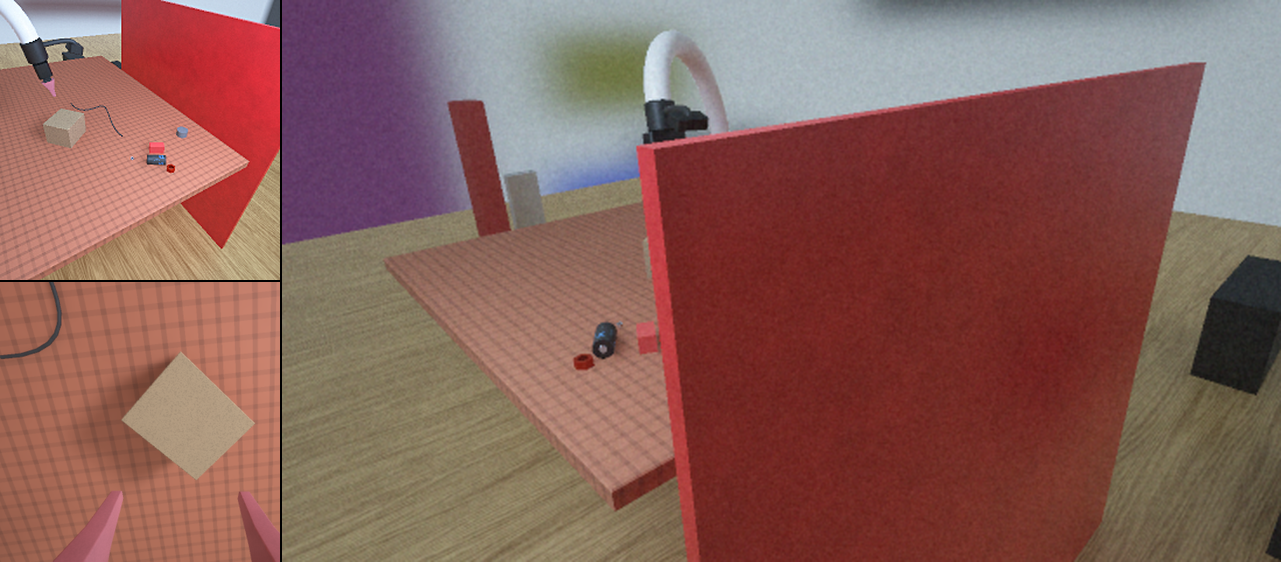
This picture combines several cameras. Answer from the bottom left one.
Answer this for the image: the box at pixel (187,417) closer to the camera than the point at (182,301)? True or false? True.
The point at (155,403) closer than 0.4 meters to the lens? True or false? True.
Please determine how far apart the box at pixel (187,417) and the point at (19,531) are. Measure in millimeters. 361
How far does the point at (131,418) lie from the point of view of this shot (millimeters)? 227
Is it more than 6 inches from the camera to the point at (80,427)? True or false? True.
